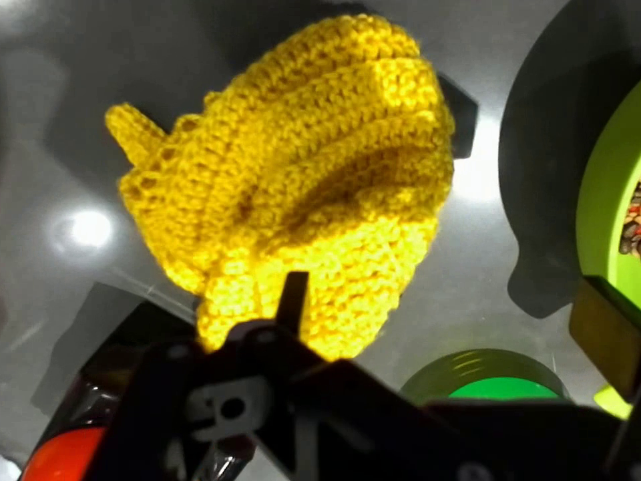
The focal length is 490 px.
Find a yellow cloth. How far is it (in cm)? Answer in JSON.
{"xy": [292, 181], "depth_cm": 21.0}
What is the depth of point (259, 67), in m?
0.218
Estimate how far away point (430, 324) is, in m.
0.301
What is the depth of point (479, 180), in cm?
26.9
